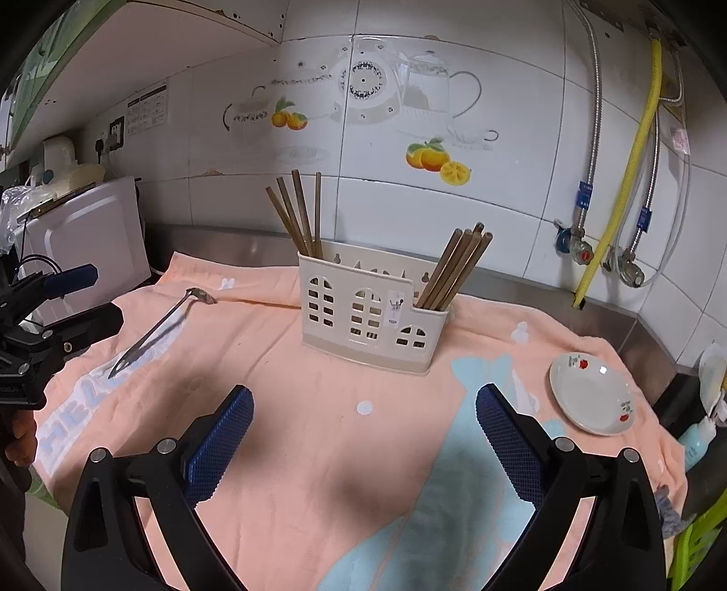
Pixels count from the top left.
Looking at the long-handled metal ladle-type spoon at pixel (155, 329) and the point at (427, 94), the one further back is the long-handled metal ladle-type spoon at pixel (155, 329).
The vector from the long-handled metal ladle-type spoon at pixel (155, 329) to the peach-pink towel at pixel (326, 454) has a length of 33 centimetres.
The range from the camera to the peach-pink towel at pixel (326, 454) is 27 centimetres.
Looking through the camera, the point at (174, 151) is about 42 centimetres away.
